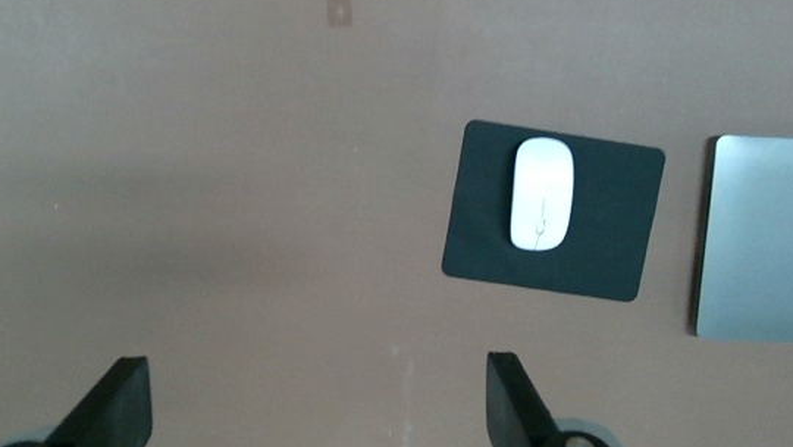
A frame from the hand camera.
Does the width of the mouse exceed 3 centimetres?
yep

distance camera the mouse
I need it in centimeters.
approx. 55.7 centimetres

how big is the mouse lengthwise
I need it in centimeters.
approx. 11.2 centimetres

